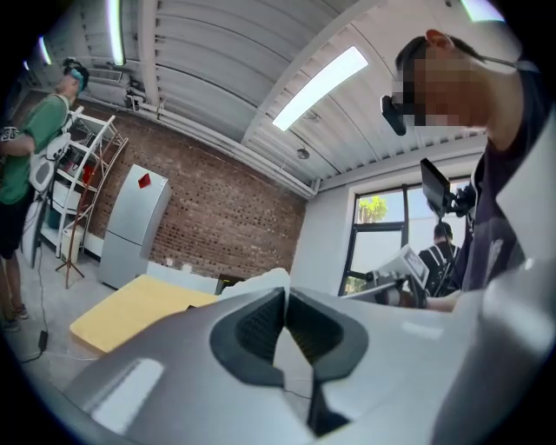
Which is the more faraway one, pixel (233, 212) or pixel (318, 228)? pixel (318, 228)
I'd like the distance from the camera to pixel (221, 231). 2.04m
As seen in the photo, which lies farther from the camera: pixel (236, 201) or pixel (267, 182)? pixel (267, 182)
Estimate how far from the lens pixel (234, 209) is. 2.18m
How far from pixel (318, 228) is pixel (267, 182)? 1.38m
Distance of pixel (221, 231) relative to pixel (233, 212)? 0.38m
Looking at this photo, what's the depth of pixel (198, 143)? 1.86m
